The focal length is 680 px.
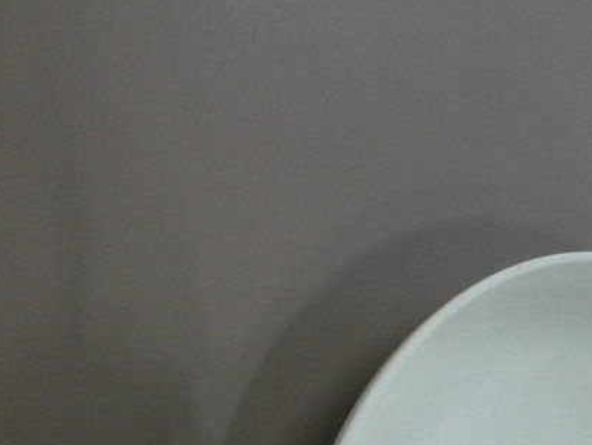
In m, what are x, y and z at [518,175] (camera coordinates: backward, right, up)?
(-0.225, 0.073, 0.015)

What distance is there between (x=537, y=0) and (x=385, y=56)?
2.63 inches

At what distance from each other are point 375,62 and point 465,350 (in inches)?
3.56

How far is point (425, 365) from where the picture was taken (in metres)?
0.19

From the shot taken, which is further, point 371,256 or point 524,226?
point 524,226

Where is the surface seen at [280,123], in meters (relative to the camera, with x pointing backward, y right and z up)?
(-0.192, -0.004, 0.028)

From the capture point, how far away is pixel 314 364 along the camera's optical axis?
187 mm

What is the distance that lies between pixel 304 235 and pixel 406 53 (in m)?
0.07

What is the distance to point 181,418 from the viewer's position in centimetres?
17.1

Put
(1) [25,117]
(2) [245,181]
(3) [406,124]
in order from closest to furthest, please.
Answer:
(1) [25,117] → (2) [245,181] → (3) [406,124]

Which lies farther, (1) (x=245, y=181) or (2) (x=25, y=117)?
(1) (x=245, y=181)

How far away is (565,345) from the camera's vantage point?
21.8 centimetres

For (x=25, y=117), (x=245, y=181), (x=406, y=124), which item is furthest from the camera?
(x=406, y=124)

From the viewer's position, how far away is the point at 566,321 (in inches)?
8.44

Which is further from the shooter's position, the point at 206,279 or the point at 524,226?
the point at 524,226

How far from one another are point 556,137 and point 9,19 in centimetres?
17.3

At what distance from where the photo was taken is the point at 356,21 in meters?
0.21

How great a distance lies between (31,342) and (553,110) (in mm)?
181

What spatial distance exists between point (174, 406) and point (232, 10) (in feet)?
0.35

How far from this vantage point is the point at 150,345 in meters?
0.17

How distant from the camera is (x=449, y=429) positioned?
0.651 ft

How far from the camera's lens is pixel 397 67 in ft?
0.69

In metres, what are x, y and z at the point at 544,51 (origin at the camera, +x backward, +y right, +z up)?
(-0.235, 0.085, 0.058)
